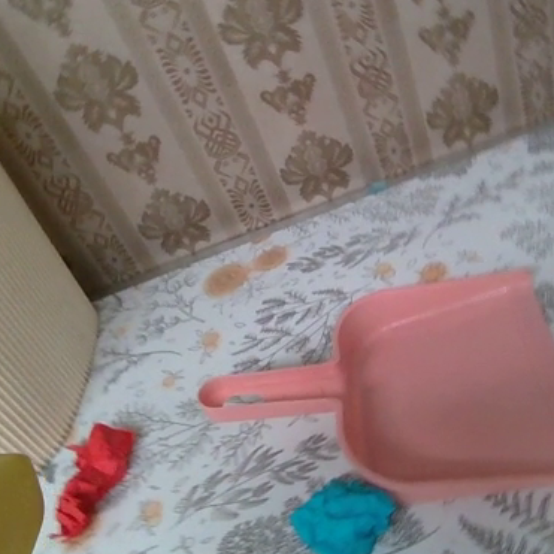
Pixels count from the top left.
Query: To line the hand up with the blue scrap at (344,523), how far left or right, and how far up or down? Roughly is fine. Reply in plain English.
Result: The horizontal and vertical correction to target the blue scrap at (344,523) is 0 inches right and 6 inches down.
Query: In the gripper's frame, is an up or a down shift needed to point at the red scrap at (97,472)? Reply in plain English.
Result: For pointing at the red scrap at (97,472), the required vertical shift in the gripper's own frame is down.
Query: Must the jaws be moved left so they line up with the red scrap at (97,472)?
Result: yes
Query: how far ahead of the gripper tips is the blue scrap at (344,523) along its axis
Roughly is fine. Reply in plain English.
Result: The along-axis distance from the fingertips to the blue scrap at (344,523) works out to 5 inches.
